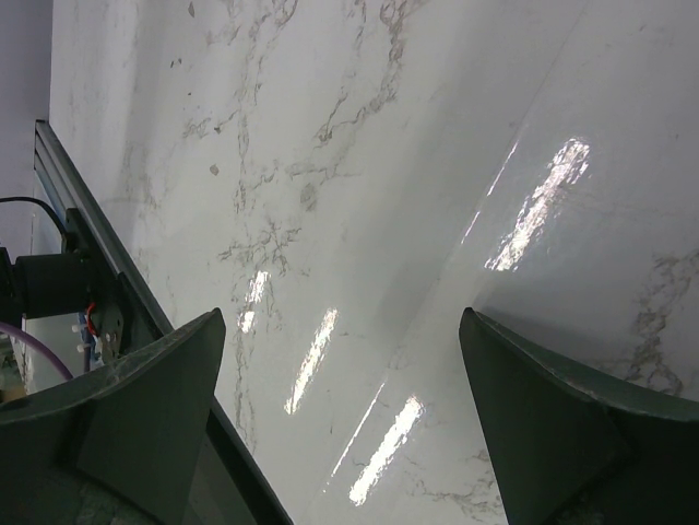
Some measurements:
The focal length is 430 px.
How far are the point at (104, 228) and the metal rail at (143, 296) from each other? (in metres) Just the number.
0.119
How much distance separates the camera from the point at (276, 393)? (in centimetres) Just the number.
24.3
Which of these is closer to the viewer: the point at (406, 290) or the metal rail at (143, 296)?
point at (406, 290)
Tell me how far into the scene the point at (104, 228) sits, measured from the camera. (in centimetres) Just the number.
44.4
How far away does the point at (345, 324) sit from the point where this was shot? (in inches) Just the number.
7.8
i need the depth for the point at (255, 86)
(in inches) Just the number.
9.1
